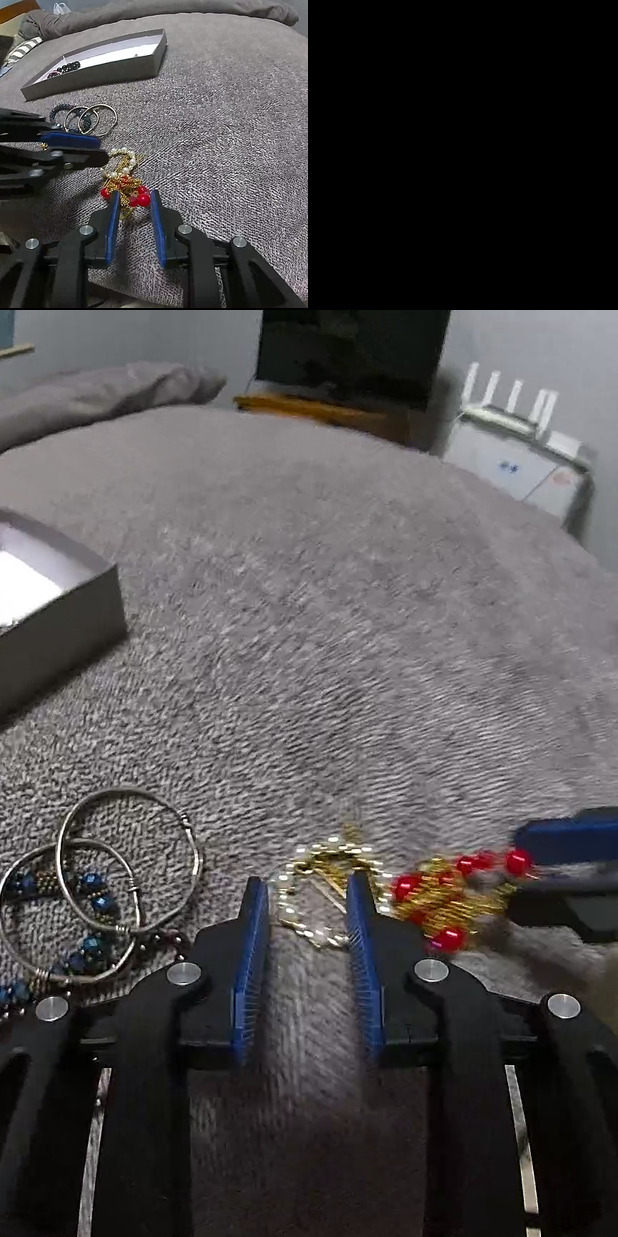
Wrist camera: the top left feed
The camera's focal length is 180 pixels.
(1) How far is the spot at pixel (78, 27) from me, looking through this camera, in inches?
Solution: Close to 30.4 in.
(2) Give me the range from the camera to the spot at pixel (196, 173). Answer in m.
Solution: 0.154 m from the camera.
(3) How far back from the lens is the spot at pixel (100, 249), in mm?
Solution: Estimated at 67 mm.
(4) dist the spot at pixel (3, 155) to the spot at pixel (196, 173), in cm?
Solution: 15.5 cm
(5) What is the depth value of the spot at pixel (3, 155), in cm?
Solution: Roughly 8.9 cm.
